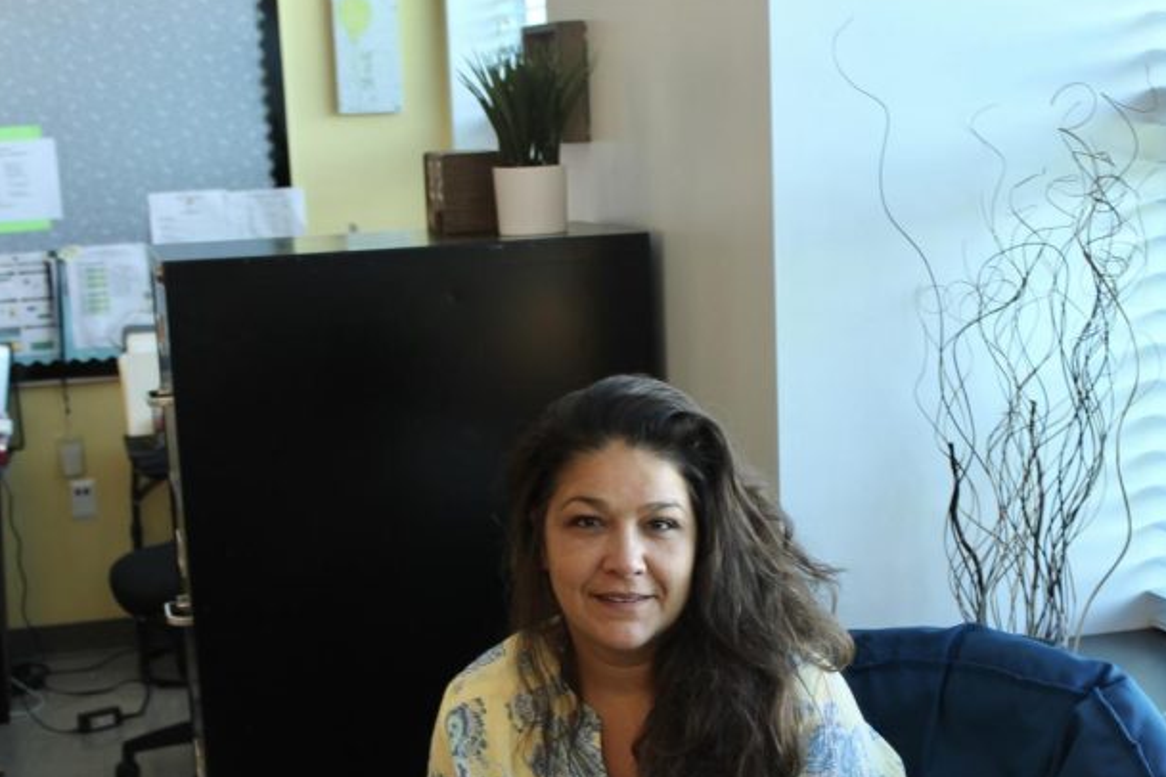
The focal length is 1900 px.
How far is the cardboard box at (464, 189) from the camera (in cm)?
310.4
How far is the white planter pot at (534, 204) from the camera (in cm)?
299.4
